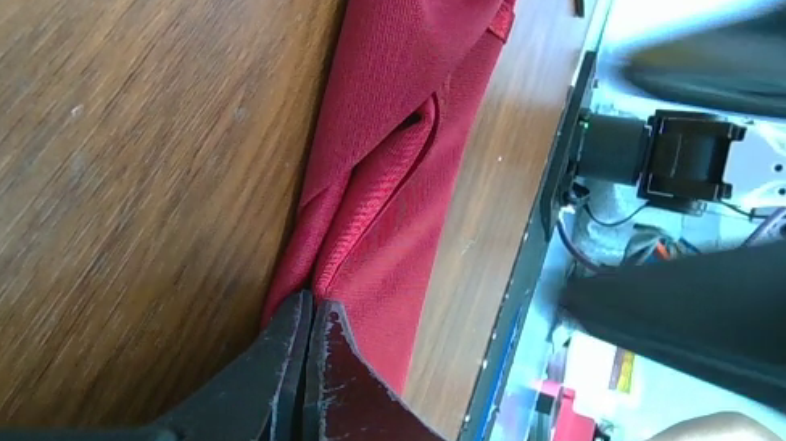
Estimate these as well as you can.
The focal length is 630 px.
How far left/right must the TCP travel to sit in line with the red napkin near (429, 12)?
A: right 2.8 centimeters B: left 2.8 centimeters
A: right 2.8 centimeters
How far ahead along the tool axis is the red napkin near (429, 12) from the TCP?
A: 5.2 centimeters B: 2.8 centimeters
A: 5.2 centimeters
